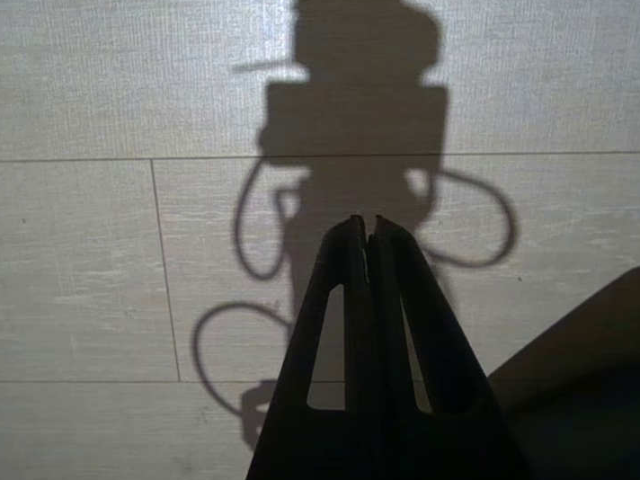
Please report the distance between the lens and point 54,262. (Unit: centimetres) 46.4 cm
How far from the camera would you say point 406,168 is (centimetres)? 43.5 cm
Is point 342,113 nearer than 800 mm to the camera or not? yes
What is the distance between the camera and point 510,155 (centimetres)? 43.2 cm
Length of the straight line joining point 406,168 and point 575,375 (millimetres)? 237 mm
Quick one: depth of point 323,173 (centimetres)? 43.7 cm
